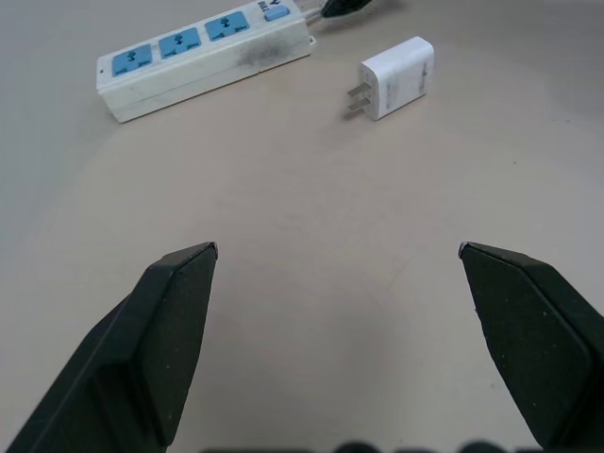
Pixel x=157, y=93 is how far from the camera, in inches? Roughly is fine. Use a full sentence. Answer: From the lens, pixel x=157, y=93 is about 11 in away.
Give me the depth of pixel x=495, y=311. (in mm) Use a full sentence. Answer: Measured from the camera, pixel x=495, y=311 is 86 mm away.
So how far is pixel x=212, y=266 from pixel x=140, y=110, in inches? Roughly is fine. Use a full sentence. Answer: Taking depth into account, pixel x=212, y=266 and pixel x=140, y=110 are 9 in apart.
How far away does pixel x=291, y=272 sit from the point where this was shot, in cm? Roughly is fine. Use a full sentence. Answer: Measured from the camera, pixel x=291, y=272 is 19 cm away.
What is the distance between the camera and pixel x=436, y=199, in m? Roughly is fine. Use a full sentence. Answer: Pixel x=436, y=199 has a depth from the camera of 0.20 m.
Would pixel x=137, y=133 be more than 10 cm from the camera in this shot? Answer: Yes.
